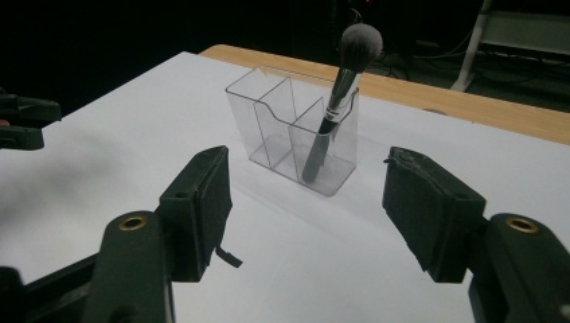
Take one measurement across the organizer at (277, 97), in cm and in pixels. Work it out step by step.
Actual size: about 13.7 cm
Edge pixels: (234, 116), (357, 145)
Size in pixels = sqrt((357 - 234)^2 + (145 - 116)^2) = 126 px
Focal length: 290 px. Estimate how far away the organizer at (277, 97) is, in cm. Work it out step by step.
Depth = focal length * actual size / size in pixels = 290 * 13.7 / 126 = 31.5 cm
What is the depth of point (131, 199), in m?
0.357
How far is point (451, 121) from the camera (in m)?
0.366
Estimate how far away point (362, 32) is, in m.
0.235
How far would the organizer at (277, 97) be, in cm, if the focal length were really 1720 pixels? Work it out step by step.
Depth = focal length * actual size / size in pixels = 1720 * 13.7 / 126 = 187.0 cm
